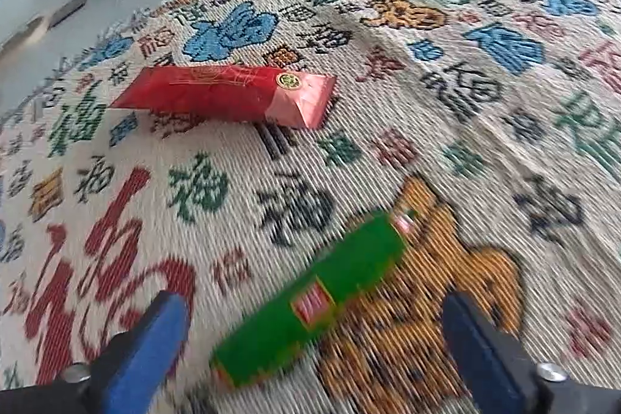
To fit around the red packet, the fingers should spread 3.0 centimeters.
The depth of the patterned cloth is 17.3 centimeters.
